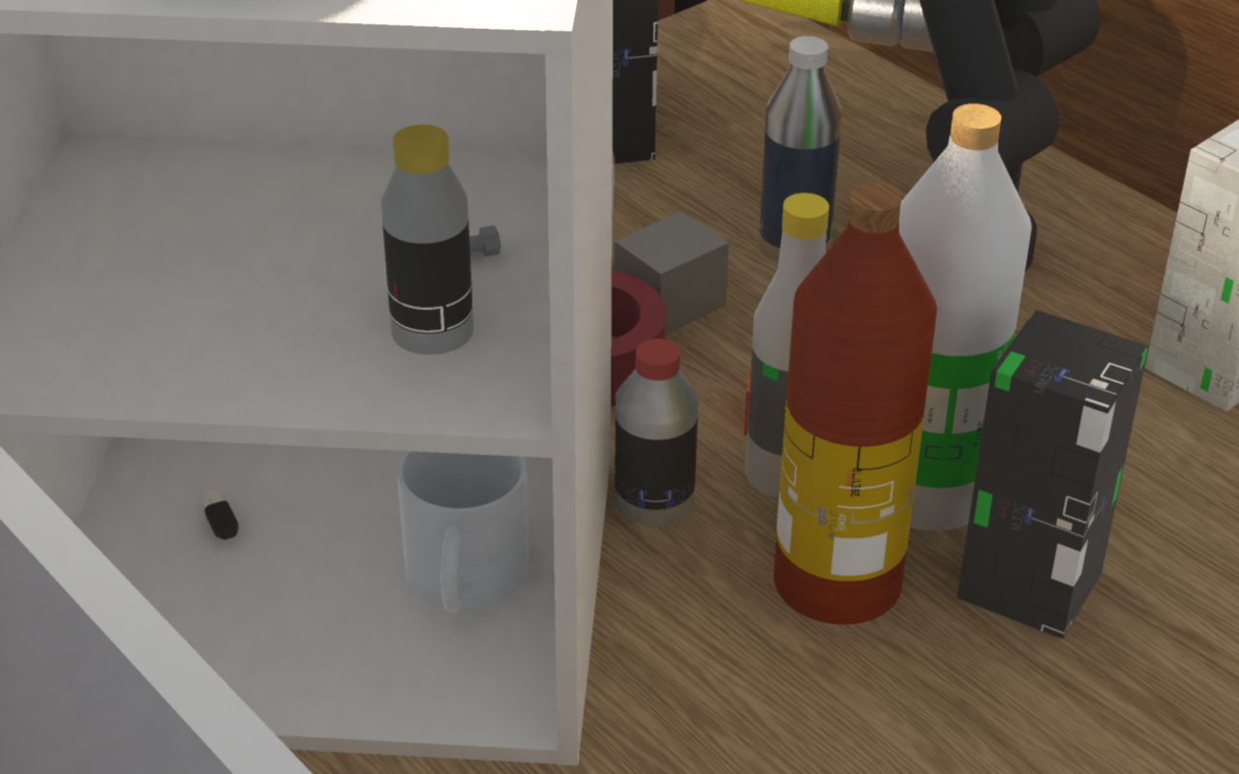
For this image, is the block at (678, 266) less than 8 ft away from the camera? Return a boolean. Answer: true
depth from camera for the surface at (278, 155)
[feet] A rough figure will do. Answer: roughly 4 ft
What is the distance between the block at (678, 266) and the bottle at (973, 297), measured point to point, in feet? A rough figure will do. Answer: roughly 1 ft
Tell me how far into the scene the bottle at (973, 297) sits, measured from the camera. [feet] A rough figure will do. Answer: roughly 4 ft
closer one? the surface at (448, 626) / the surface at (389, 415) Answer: the surface at (389, 415)
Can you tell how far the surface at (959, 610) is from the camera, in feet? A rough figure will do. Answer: roughly 5 ft
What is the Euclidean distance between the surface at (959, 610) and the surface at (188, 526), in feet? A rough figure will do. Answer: roughly 2 ft
